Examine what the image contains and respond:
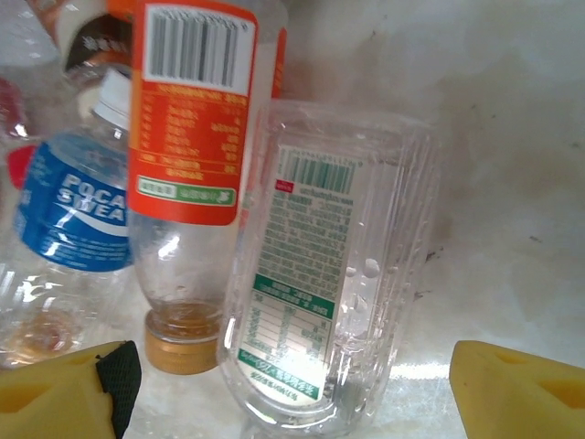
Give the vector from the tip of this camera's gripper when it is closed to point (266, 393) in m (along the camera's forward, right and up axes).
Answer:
(0.019, -0.009, -0.018)

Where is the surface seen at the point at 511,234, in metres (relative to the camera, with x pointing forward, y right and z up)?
(0.130, 0.080, -0.004)

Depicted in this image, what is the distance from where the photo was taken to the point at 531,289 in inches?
5.04

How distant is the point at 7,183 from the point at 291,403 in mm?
300

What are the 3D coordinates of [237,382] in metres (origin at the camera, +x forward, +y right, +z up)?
(0.118, -0.018, -0.053)

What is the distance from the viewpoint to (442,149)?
139 millimetres

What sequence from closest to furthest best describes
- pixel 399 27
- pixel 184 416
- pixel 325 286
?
1. pixel 325 286
2. pixel 399 27
3. pixel 184 416

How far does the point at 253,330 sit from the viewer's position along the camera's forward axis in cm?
11.2

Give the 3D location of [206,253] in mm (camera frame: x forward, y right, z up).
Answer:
(139, -33, -12)

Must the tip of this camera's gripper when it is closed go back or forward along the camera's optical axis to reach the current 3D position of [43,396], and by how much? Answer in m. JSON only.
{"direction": "back", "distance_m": 0.029}

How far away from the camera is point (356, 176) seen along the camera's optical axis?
0.306 ft

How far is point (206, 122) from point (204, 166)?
1.5 cm

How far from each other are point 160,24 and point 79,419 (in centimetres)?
11.5

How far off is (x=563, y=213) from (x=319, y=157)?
91mm

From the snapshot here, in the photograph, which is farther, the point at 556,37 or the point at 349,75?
the point at 349,75

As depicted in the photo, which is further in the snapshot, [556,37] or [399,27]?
[399,27]

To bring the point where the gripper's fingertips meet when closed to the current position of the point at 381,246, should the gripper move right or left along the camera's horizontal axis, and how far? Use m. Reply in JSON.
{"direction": "right", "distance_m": 0.023}

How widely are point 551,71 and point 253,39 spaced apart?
103 millimetres

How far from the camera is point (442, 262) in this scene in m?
0.141

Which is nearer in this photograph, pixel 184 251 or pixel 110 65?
pixel 184 251

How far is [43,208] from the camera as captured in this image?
0.509 feet

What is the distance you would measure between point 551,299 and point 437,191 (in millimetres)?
54

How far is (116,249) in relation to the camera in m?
0.172

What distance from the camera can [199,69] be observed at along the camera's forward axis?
119mm

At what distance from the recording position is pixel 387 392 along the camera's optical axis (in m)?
0.154

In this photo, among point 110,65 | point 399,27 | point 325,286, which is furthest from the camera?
point 110,65

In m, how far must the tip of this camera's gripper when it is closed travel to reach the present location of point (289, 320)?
0.014
